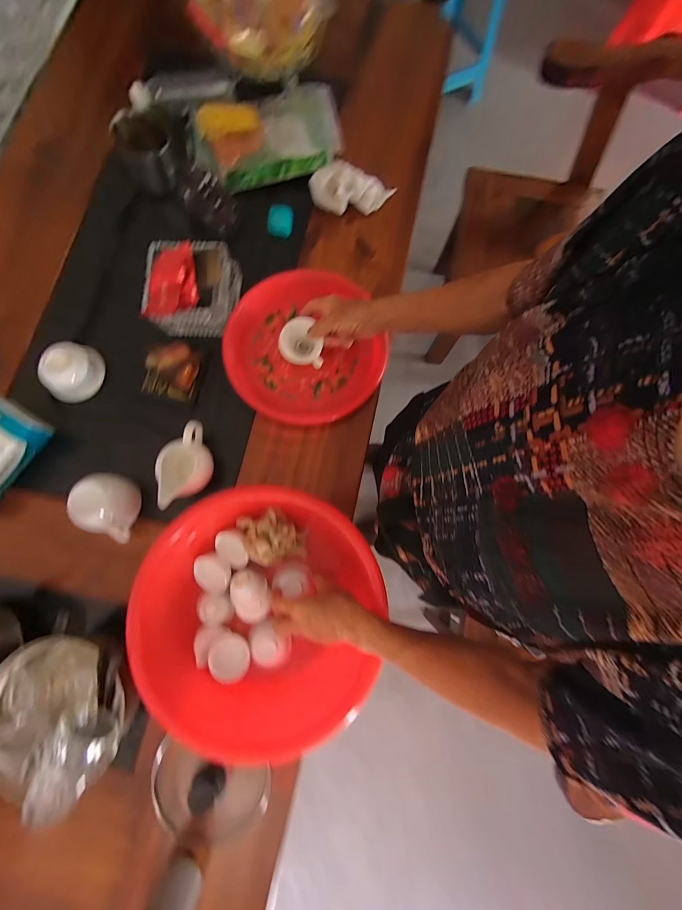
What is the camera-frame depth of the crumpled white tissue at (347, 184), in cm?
58.7
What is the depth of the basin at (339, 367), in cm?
53.6
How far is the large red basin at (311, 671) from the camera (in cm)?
43.8
